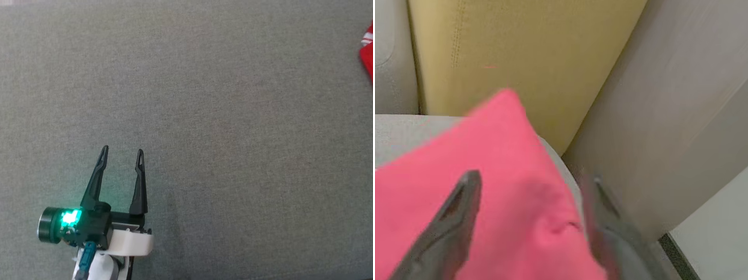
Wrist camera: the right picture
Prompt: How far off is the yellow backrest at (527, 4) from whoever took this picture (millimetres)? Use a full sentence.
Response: Along the camera's viewing axis, the yellow backrest at (527, 4) is 378mm out.

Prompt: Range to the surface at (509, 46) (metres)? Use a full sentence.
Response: The surface at (509, 46) appears at a camera distance of 0.408m.

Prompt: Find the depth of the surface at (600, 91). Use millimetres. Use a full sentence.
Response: The surface at (600, 91) lies at roughly 589mm from the camera.

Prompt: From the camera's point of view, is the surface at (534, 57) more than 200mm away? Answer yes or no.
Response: Yes.

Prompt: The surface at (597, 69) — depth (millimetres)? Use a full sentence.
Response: The z-distance from the camera to the surface at (597, 69) is 505mm.

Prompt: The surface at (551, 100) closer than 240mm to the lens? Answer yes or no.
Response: No.

